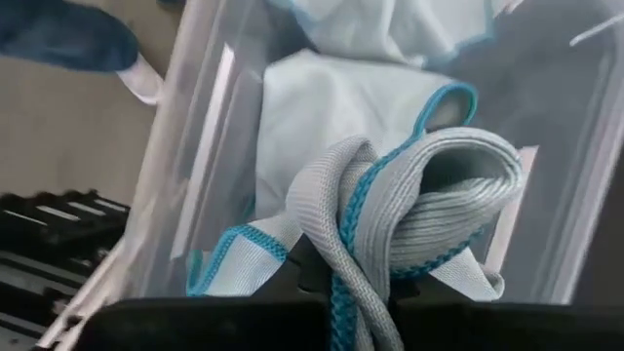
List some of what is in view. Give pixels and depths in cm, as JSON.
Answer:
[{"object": "light blue towel", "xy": [429, 196], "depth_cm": 7.8}]

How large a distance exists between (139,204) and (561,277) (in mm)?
179

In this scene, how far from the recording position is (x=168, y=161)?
12.5cm

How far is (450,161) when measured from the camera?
81 millimetres

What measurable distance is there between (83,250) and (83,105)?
1033 mm

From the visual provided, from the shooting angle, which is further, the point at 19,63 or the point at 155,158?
the point at 19,63

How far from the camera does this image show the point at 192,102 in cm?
12.6

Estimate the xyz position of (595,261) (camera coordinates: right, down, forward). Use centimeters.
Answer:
(24.4, 7.2, 27.0)

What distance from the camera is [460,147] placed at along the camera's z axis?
3.01 inches

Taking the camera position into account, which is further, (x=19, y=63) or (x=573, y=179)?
(x=19, y=63)

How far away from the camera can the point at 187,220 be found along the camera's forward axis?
0.155m

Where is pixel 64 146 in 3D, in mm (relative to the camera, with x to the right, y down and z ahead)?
(-893, -113, 1123)

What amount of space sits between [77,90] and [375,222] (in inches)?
54.84

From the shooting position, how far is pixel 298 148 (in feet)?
0.649

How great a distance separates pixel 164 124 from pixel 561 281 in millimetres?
177

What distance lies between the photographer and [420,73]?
0.210m

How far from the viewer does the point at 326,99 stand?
0.194m

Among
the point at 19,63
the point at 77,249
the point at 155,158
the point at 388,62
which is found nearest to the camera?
the point at 155,158
